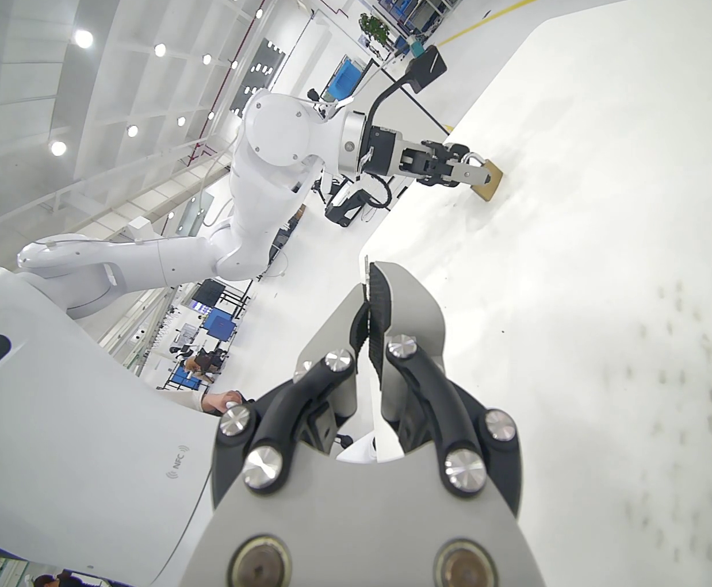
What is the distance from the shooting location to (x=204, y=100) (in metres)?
4.88

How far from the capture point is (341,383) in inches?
3.18

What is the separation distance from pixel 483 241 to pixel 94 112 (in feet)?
16.32

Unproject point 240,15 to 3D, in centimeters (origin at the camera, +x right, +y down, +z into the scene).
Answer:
(-204.3, -493.3, 425.7)

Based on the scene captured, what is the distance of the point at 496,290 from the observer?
0.28 m

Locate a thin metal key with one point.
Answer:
(367, 269)

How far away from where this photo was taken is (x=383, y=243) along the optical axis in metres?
0.60

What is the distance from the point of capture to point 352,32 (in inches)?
188.11

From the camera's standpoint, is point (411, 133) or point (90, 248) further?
point (411, 133)

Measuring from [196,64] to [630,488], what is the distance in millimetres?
6343

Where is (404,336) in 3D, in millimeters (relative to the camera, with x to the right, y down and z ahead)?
(15, 12, 83)

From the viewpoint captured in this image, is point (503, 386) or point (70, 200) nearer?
point (503, 386)

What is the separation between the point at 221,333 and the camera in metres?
4.82

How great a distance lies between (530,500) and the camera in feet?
0.57

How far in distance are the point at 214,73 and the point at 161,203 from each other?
8.653ft

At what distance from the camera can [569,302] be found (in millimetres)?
212

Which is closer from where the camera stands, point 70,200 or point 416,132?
point 416,132

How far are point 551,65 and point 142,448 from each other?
75.9 centimetres
